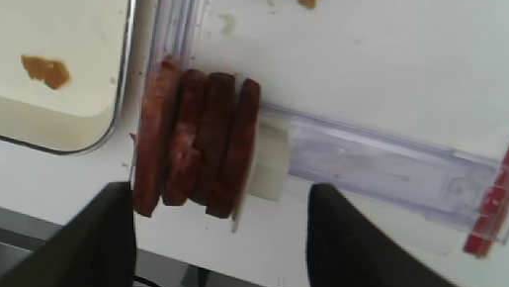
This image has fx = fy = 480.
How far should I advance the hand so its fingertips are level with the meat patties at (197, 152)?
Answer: 6.5 cm.
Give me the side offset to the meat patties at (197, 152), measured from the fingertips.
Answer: Left: 0.9 cm.
